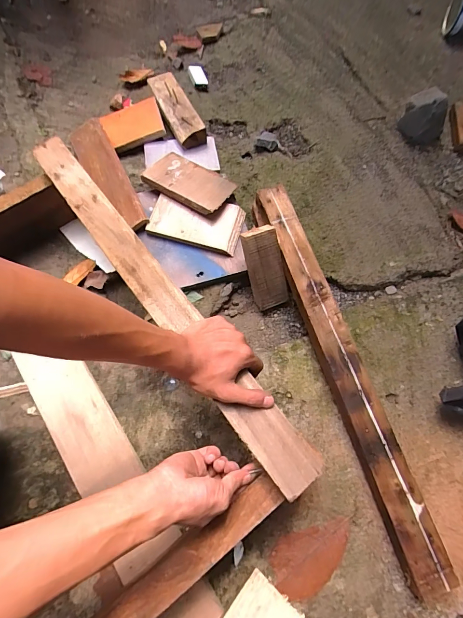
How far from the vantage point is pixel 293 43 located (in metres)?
1.025

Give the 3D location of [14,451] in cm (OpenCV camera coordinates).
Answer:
(-37.5, 24.6, 59.3)

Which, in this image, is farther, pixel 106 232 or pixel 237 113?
pixel 237 113

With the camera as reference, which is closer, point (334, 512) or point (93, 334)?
point (93, 334)

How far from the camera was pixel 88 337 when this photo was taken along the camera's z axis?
28.4 cm

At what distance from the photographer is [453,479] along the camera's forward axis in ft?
1.831

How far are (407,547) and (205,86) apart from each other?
3.571 feet

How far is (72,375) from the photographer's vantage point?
2.040ft

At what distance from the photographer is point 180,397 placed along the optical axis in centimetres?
61.8

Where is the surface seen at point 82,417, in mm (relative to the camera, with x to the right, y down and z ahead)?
(-259, 188, 594)

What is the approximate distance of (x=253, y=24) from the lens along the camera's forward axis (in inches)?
42.32

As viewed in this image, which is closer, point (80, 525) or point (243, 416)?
point (80, 525)

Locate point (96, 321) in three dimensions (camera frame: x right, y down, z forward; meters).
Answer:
(-0.113, 0.010, 0.285)

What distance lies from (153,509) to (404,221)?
74.9cm

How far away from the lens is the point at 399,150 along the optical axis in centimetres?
84.9

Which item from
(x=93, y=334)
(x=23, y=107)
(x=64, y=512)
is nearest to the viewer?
(x=93, y=334)

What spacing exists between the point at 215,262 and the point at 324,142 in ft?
1.477

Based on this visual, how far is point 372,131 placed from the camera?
880 mm

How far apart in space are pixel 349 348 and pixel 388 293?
0.212 m

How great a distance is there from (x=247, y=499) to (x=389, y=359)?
1.232 ft

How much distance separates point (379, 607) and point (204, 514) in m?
0.349

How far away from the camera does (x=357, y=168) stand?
0.826 metres

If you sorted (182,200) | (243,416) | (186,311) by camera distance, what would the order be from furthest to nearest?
1. (182,200)
2. (186,311)
3. (243,416)
